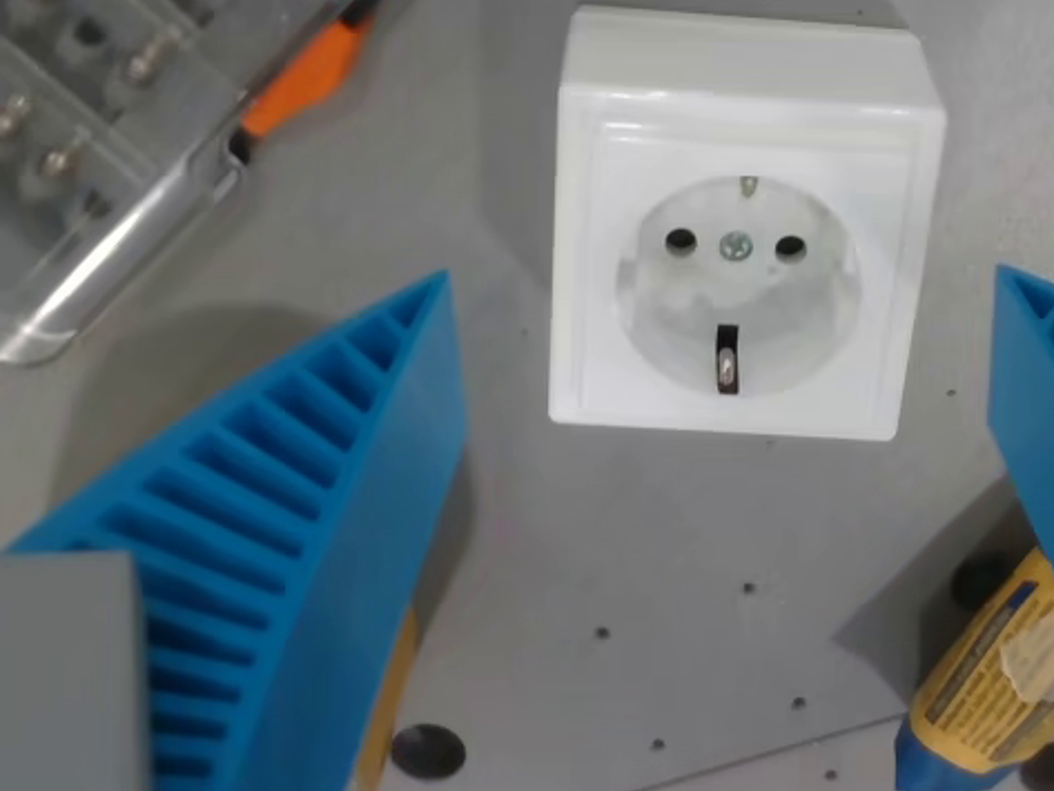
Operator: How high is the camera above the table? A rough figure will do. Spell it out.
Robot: ten inches
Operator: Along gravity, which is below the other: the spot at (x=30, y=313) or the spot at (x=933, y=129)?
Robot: the spot at (x=30, y=313)
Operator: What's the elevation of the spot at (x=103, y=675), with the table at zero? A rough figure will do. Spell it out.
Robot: seven inches
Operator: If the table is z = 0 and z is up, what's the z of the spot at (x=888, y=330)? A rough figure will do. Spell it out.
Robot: two inches
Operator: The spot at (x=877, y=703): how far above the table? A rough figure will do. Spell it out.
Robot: zero inches
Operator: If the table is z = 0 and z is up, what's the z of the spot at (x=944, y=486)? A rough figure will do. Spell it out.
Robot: zero inches
